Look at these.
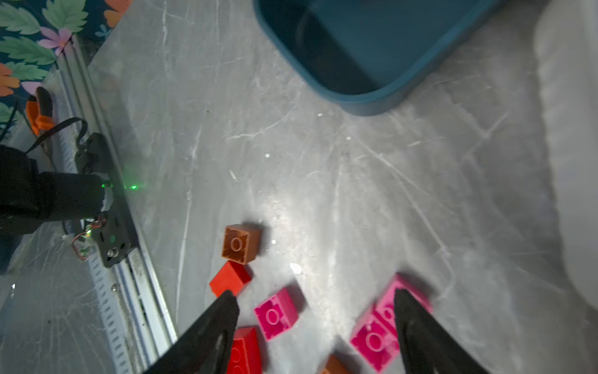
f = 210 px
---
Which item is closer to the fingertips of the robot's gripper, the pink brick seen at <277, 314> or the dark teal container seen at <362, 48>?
the pink brick

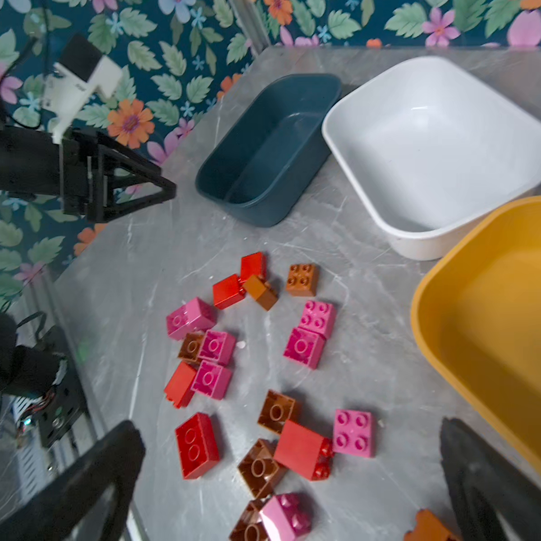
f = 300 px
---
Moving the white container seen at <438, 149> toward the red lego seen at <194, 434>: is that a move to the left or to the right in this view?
left

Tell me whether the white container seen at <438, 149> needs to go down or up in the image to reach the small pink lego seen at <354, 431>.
down

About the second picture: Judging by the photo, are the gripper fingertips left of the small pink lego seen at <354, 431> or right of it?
left

